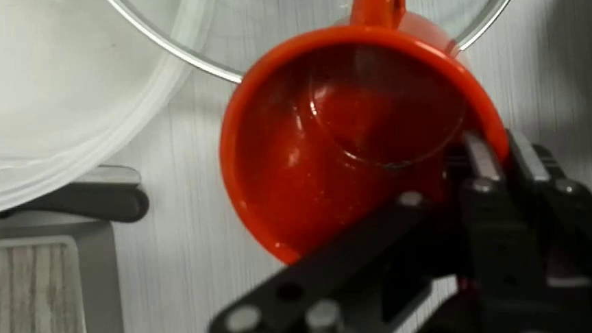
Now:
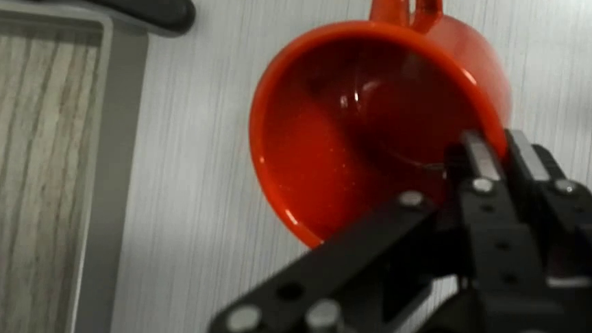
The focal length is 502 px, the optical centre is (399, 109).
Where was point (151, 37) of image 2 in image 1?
[115, 226]
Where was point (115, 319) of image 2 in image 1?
out of view
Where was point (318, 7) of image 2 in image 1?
hidden
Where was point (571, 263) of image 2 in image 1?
on the gripper
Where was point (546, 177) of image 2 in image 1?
on the gripper
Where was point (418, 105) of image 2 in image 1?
moved
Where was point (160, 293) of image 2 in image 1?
out of view
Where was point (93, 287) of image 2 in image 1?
out of view
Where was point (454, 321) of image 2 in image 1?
on the gripper
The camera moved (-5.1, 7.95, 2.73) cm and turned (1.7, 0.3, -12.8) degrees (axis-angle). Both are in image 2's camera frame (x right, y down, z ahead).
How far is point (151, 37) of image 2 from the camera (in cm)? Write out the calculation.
Same point in image 1: (115, 226)
Lens distortion: small
Corrected for the turn = (115, 226) rotated by (-1.7, -0.3, 12.8) degrees = (89, 175)
Shift in y = 175 − 37 = 138 px
Pixels from centre = 175 − 109 = 66 px
Depth = (focal length × move down − pixels from centre × move ahead) ÷ shift = (502 × 7.95 − 66 × 2.73) ÷ 138 = (3990.9 − 180.18) ÷ 138 = 3810.72 ÷ 138 = 27.6 cm
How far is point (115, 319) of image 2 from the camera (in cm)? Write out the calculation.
Same point in image 1: out of view, so can't triangulate
Depth ≈ 27.0 cm
